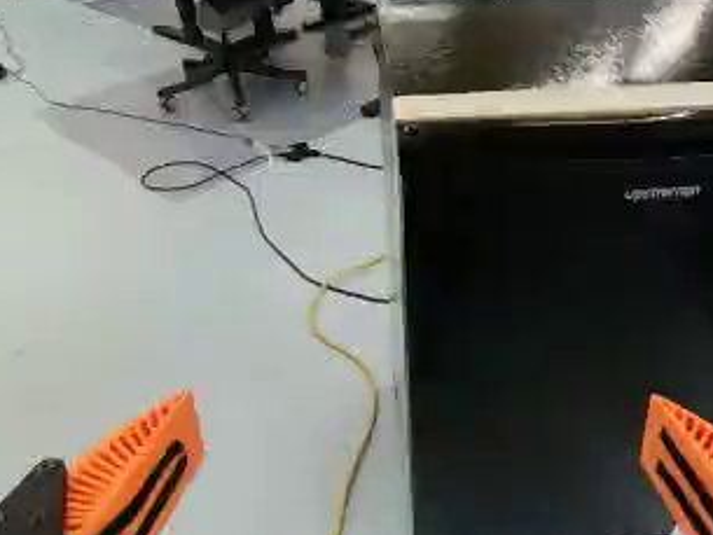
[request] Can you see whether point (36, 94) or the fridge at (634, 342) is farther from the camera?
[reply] point (36, 94)
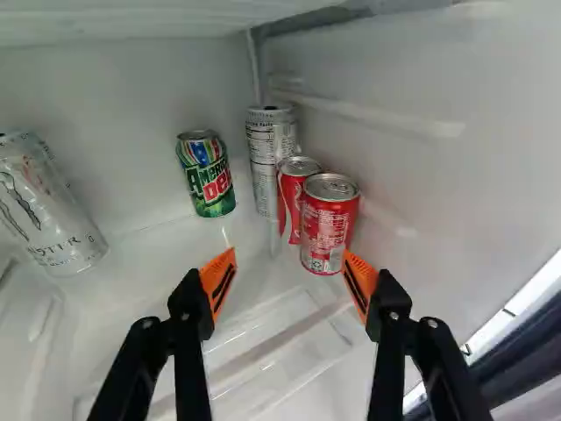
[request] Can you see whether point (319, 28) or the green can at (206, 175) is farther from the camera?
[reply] green can at (206, 175)
